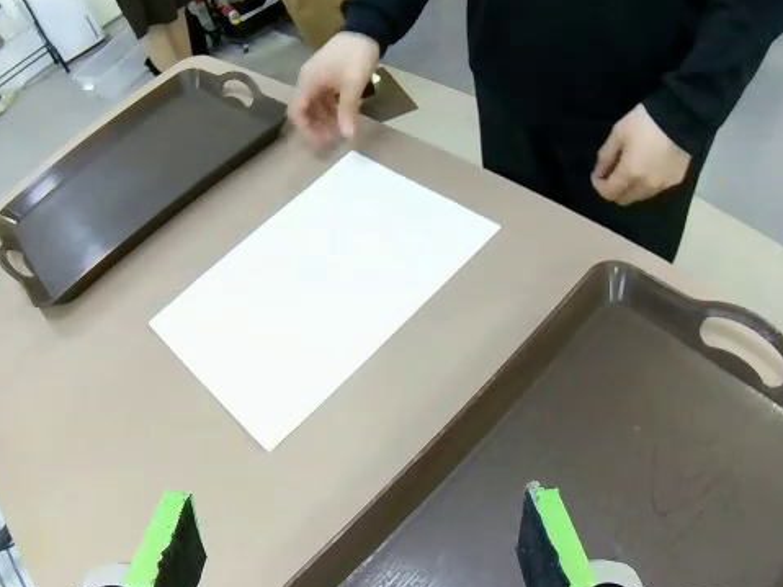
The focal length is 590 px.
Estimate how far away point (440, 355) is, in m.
0.481
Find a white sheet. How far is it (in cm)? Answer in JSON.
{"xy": [308, 298], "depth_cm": 54.9}
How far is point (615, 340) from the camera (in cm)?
44.4
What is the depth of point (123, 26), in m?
3.672
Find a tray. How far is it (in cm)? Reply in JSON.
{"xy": [700, 474], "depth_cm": 36.6}
